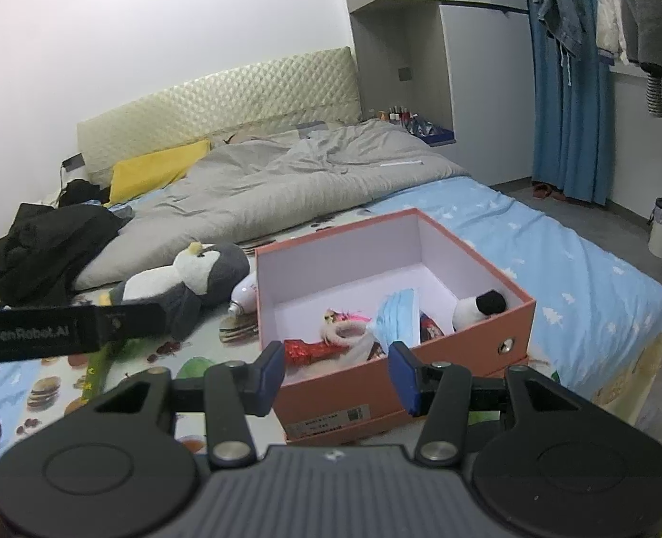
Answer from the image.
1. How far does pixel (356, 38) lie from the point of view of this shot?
approx. 188.6 cm
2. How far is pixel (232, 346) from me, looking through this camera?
approx. 57.1 cm
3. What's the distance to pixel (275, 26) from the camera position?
approx. 178.9 cm
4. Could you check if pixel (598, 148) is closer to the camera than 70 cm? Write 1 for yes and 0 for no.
0
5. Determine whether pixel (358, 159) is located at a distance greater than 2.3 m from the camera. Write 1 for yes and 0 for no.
0
